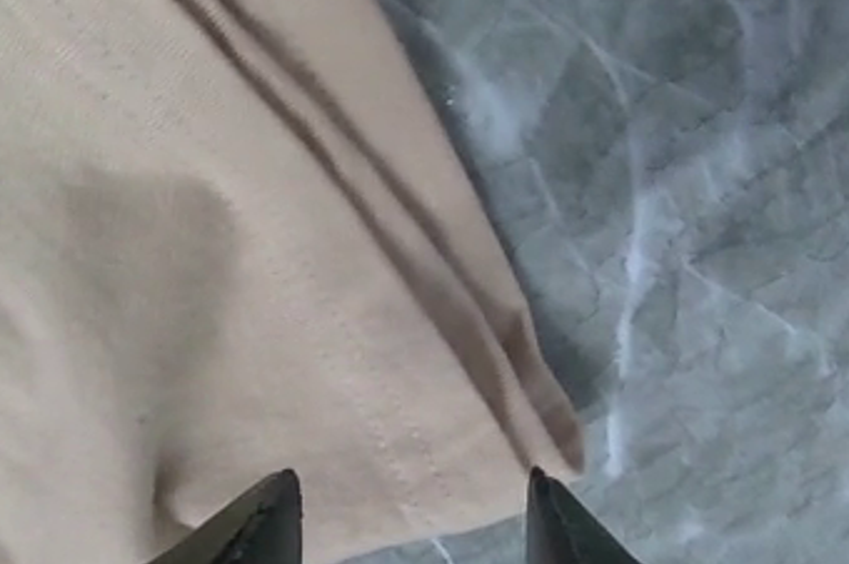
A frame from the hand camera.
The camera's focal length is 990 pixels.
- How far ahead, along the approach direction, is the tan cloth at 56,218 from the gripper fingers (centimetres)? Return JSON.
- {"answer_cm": 4.5}
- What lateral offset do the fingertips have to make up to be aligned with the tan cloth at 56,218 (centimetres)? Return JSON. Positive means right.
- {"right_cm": -6.1}
